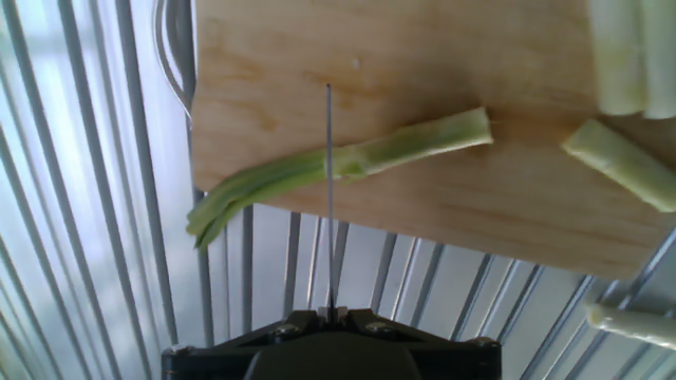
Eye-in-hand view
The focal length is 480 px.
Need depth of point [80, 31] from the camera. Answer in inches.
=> 12.3 inches.
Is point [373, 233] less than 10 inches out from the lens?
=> No.
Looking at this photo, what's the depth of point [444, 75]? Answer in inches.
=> 11.5 inches.
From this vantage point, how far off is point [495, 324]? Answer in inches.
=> 16.4 inches.
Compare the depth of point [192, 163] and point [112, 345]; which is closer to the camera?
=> Point [192, 163].
